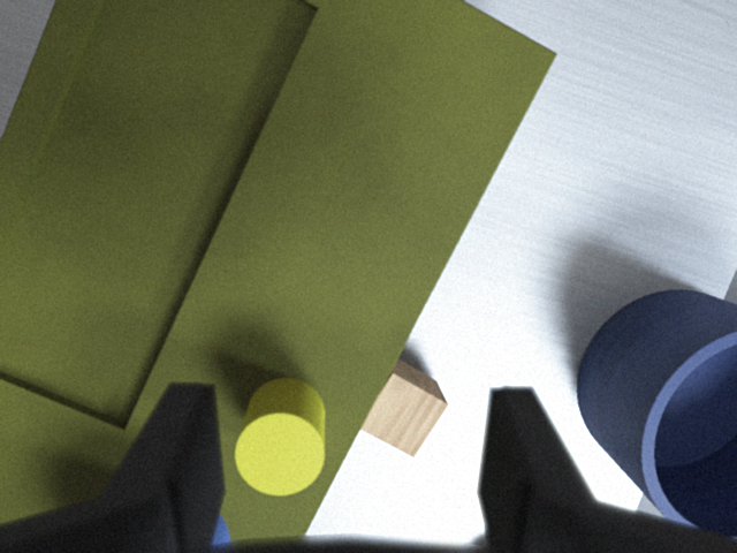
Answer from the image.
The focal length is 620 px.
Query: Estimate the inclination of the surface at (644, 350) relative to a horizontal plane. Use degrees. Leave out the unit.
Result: 90
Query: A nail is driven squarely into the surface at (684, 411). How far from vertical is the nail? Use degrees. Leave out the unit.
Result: 0
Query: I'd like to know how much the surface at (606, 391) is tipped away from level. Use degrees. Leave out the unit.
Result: 90
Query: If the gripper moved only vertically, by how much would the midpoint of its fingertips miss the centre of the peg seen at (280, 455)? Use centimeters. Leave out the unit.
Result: 2.5
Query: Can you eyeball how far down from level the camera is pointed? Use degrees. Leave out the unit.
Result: 78
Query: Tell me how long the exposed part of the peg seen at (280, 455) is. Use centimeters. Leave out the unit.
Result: 2.2
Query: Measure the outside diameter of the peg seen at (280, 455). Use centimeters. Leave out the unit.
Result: 2.0
